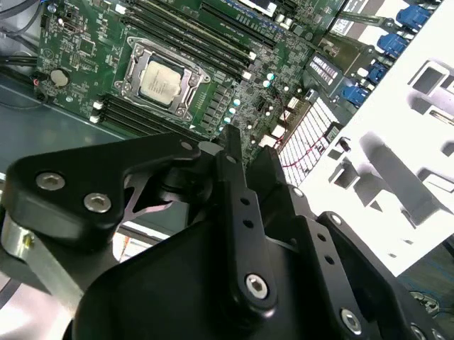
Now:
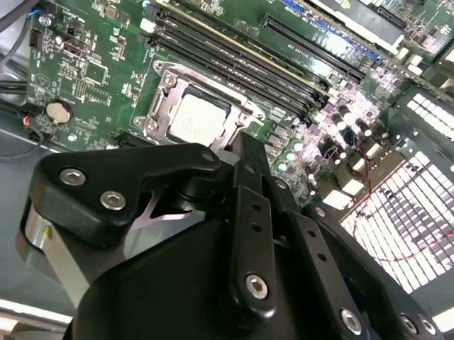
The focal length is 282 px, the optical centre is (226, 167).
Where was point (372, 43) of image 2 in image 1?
[256, 10]
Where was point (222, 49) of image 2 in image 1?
[174, 27]
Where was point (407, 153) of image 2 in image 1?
[313, 101]
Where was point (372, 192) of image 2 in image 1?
[292, 133]
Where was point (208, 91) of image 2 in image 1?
[166, 58]
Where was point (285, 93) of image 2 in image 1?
[223, 59]
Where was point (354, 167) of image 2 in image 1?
[281, 117]
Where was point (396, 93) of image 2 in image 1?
[304, 58]
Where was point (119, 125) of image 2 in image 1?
[104, 88]
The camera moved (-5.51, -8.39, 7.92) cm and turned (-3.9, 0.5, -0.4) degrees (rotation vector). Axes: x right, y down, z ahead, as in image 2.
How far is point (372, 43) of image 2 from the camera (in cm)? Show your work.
Same point in image 1: (256, 10)
Lens distortion: small
Without the rotation = (256, 10) rotated by (3.9, -0.5, 0.4) degrees = (256, -16)
Parallax in x = 256 - 372 = -116 px
Pixels from centre = 256 - 226 = 30 px
Depth = (focal length · move right - pixels from centre · move ahead) / parallax = (282 · (-5.51) - 30 · 7.92) / (-116) = (-1553.82 - 237.6) / (-116) = -1791.42 / (-116) = 15.4 cm
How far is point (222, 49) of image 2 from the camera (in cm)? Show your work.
Same point in image 1: (174, 27)
Lens distortion: small
Without the rotation = (174, 27) rotated by (3.9, -0.5, 0.4) degrees = (171, 2)
Parallax in x = 171 - 222 = -51 px
Pixels from centre = 171 - 226 = -55 px
Depth = (focal length · move right - pixels from centre · move ahead) / parallax = (282 · (-5.51) - (-55) · 7.92) / (-51) = (-1553.82 - (-435.6)) / (-51) = -1118.22 / (-51) = 21.9 cm
